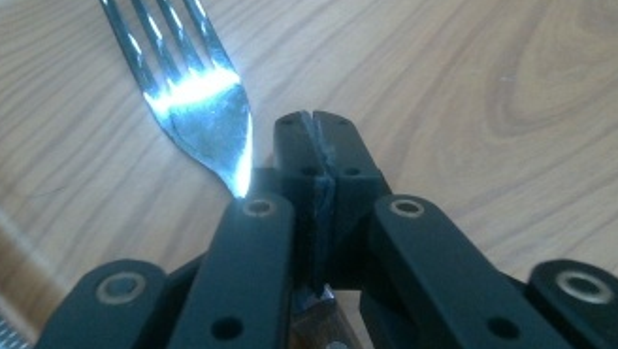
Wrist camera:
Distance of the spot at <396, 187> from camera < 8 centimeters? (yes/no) No.
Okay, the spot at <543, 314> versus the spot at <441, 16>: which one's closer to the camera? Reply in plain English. The spot at <543, 314>, by the look of it.
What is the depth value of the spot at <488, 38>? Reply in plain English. Depth: 12.6 centimeters.
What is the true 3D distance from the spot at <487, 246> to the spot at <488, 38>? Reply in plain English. Looks like 6.1 centimeters.
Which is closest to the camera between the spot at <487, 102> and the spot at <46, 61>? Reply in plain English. The spot at <46, 61> is the nearer one.
